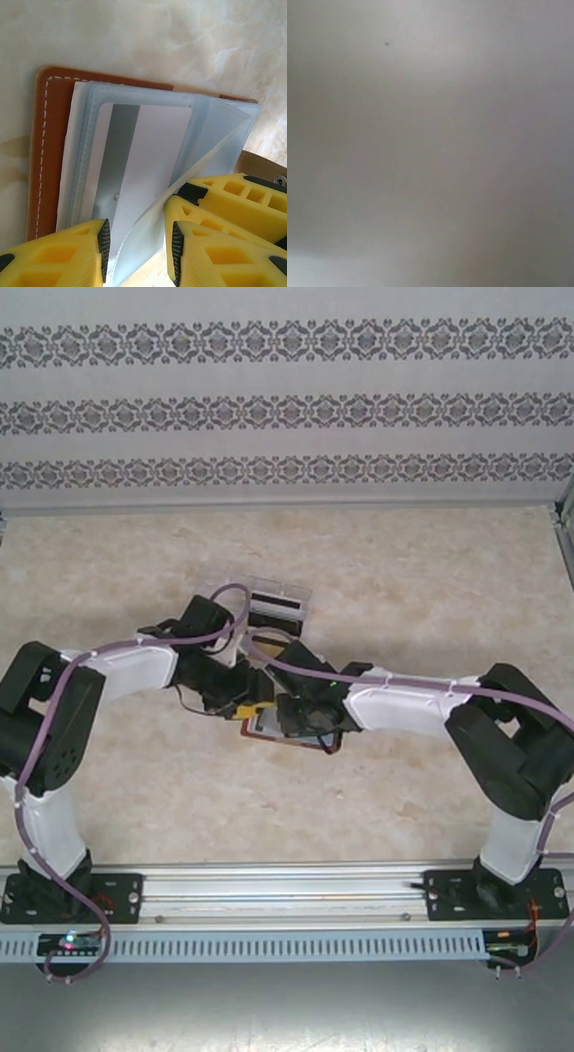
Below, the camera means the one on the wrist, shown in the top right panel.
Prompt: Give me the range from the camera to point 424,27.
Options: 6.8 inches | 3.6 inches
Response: 3.6 inches

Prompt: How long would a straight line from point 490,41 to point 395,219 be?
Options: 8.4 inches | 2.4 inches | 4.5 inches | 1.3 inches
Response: 1.3 inches

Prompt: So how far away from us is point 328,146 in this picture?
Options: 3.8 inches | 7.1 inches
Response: 3.8 inches

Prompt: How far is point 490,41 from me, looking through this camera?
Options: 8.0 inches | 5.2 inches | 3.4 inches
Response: 3.4 inches

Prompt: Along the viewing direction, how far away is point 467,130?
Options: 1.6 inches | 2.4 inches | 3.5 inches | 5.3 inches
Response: 3.5 inches

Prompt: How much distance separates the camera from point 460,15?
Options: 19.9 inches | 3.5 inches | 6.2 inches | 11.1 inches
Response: 3.5 inches

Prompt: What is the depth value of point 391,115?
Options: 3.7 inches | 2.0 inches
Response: 3.7 inches

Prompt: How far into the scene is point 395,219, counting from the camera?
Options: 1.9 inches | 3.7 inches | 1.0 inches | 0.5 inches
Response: 3.7 inches

